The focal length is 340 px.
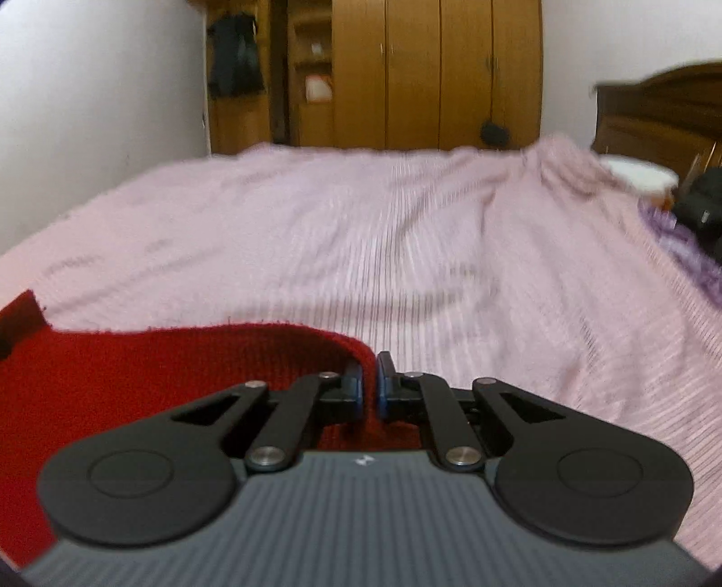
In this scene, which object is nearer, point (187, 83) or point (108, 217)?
point (108, 217)

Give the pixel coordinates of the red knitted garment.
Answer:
(134, 375)

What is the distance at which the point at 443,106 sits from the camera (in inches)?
87.42

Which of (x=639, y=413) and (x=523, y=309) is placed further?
(x=523, y=309)

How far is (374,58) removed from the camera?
82.63 inches

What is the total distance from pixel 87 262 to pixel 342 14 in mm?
2520

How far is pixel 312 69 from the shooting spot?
2511 mm

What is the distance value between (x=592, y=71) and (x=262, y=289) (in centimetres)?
211.0

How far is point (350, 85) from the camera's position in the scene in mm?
2226

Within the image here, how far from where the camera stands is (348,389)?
99mm

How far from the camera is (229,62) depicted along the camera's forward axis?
230.0cm

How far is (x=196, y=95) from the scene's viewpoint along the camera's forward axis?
271.3 centimetres

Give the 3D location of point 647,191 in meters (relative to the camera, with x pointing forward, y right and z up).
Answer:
(0.641, 0.748, 0.250)

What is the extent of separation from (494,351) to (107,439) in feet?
0.927

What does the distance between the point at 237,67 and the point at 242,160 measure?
1.956 metres

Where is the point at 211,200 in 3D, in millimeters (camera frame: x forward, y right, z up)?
(714, -360, 197)

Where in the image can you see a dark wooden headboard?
(658, 117)

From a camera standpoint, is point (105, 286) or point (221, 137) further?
point (221, 137)

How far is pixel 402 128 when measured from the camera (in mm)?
2328
